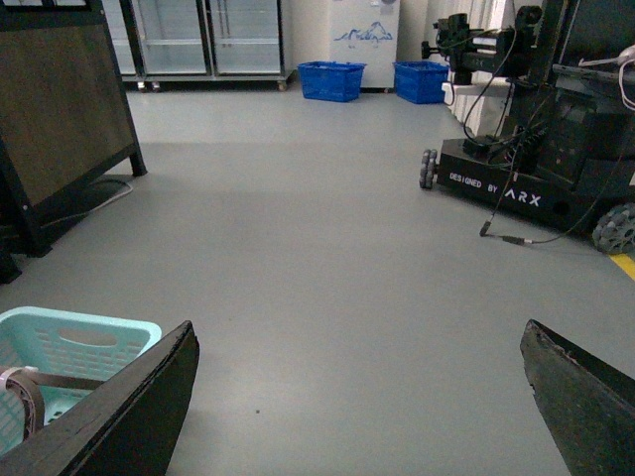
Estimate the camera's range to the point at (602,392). Roughly 7.4 cm.
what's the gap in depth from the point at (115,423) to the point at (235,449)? Roughly 58.0 cm.
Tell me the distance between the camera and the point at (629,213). Roughly 111.2 cm.
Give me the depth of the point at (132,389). Roughly 7.5 cm.
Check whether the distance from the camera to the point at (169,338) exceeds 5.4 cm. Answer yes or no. Yes.
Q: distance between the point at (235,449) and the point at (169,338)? Roughly 65.8 cm.
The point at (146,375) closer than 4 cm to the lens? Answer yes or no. No.
